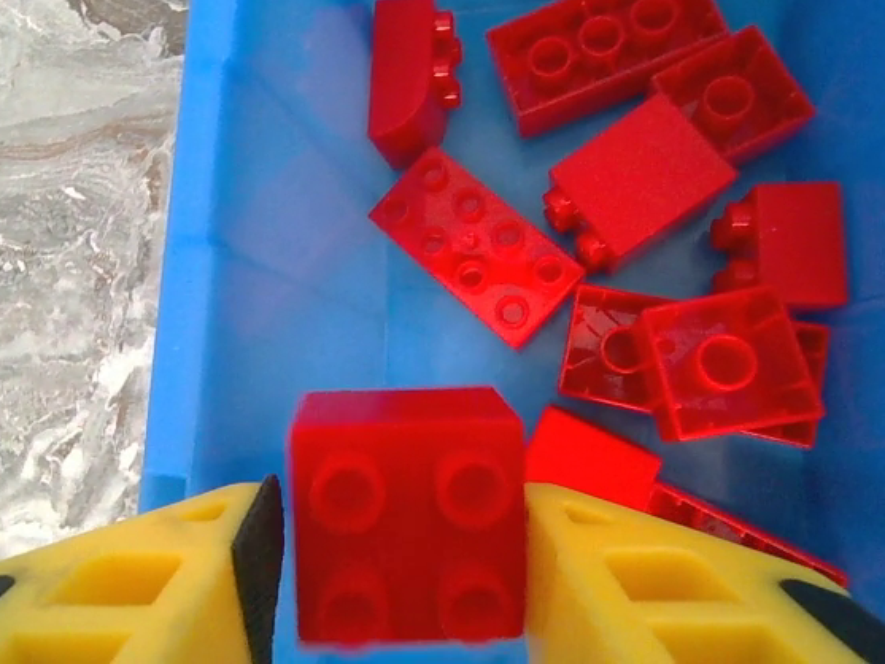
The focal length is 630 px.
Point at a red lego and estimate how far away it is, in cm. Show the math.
Pixel: (405, 477)
Endpoints: (294, 520), (522, 512)
Apparent size = √((522 − 294)² + (520 − 512)²) = 228 px
Physical size ≈ 3.0 cm
Distance = focal length × physical size / apparent size = 630 × 3.0 / 228 = 8.3 cm
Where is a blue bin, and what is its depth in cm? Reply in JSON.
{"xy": [289, 297], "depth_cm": 14.4}
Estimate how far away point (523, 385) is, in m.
0.199
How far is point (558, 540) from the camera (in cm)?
7.1
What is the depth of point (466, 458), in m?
0.080
